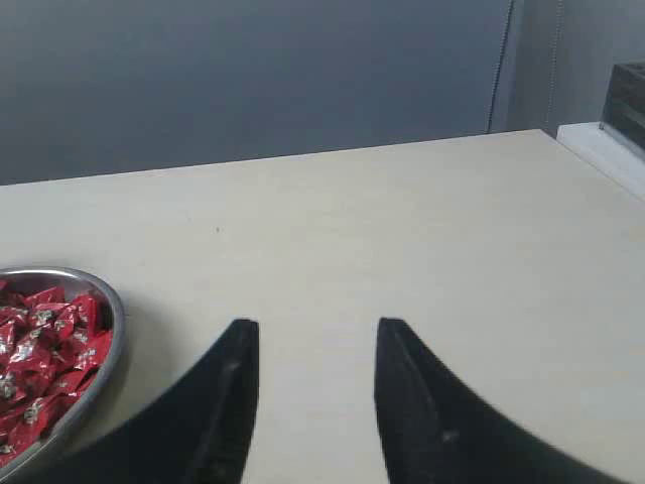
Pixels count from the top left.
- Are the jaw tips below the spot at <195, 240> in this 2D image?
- yes
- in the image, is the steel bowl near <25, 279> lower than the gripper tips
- no
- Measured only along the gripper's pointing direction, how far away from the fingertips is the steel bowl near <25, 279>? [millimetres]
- 282 mm
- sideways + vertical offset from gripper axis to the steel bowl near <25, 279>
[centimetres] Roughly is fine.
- left by 25 cm and down by 12 cm
